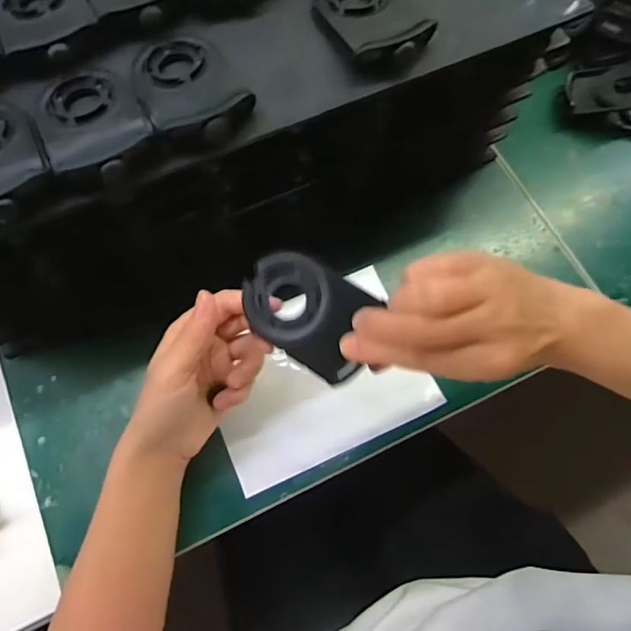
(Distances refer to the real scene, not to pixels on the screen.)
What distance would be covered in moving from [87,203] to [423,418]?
0.285m

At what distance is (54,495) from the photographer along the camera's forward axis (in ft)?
1.214

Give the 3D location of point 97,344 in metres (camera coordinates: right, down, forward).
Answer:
(-0.184, 0.025, 0.402)

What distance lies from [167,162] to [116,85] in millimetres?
58

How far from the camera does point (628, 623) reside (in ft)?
0.940

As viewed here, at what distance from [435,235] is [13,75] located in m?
0.337

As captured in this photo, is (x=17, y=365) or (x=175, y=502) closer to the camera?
(x=175, y=502)

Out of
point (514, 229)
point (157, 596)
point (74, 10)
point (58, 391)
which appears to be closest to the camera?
point (74, 10)

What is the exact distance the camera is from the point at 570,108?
0.473m

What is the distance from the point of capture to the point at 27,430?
384 mm

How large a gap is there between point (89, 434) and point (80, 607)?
0.422 ft

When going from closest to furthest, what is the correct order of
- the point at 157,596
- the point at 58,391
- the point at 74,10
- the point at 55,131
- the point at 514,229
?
the point at 55,131, the point at 74,10, the point at 157,596, the point at 58,391, the point at 514,229

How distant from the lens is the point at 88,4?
29.9 centimetres

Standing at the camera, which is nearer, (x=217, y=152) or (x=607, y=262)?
(x=217, y=152)

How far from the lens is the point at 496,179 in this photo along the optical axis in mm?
458

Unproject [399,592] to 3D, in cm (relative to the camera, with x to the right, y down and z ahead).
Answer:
(7.9, 26.1, 44.7)

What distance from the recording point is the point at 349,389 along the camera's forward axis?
0.386 meters

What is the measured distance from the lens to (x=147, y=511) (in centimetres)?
32.3

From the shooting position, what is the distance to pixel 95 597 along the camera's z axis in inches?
11.82

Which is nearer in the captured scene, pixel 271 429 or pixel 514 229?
pixel 271 429

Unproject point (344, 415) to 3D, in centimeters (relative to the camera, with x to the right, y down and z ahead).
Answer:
(2.3, 8.0, 38.1)

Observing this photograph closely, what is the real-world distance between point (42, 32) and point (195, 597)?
21.76 inches

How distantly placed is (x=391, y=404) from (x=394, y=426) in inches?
0.71
